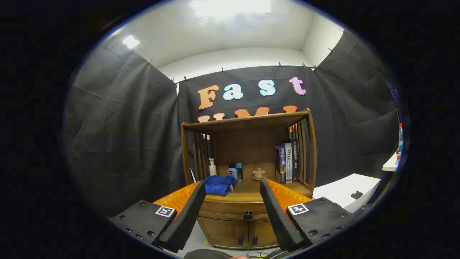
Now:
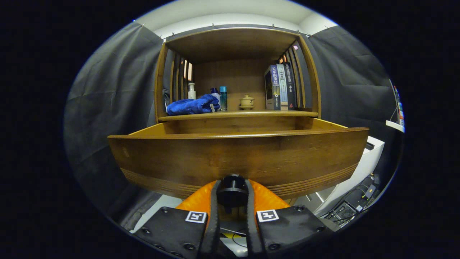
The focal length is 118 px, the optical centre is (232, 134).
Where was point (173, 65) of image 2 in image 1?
[194, 147]
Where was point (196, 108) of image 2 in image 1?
[220, 193]
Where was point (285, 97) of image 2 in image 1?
[290, 173]
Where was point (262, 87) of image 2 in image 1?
[272, 158]
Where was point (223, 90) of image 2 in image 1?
[239, 166]
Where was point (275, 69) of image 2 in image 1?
[284, 149]
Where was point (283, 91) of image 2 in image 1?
[289, 169]
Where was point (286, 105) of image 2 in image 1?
[290, 179]
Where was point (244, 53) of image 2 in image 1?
[256, 127]
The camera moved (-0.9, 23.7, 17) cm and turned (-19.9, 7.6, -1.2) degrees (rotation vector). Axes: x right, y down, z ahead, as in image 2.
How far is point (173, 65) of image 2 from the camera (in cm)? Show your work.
In image 1: (194, 147)
Lens distortion: too large to triangulate
Depth by eye: about 40.5 cm
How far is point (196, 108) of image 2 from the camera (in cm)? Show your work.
In image 1: (220, 193)
Lens distortion: too large to triangulate
Depth by eye: about 38.3 cm
